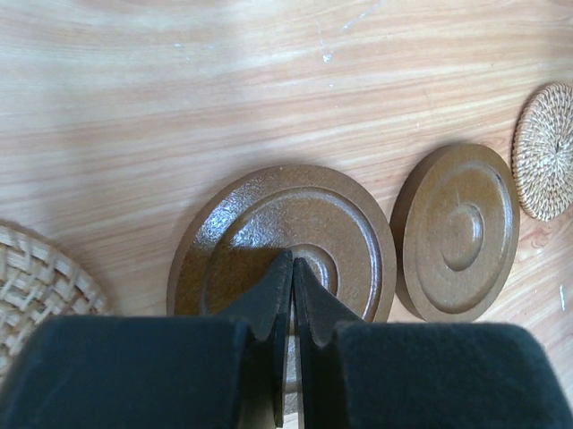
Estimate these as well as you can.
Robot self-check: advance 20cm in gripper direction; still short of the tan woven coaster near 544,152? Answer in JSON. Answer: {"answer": false}
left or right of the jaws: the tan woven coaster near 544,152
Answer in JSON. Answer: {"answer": "right"}
